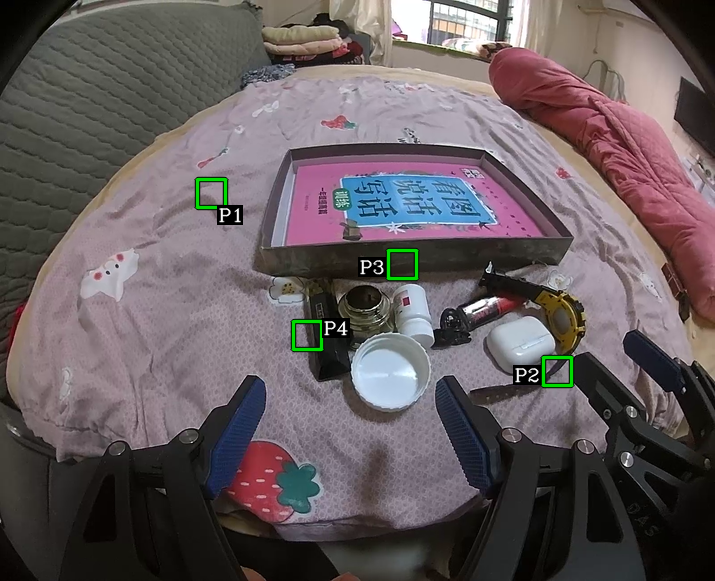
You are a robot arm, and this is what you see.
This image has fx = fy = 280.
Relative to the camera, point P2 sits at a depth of 17.5 centimetres.
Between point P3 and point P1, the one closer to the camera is point P3.
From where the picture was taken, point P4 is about 19.6 centimetres away.
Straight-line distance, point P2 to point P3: 16.0 centimetres.
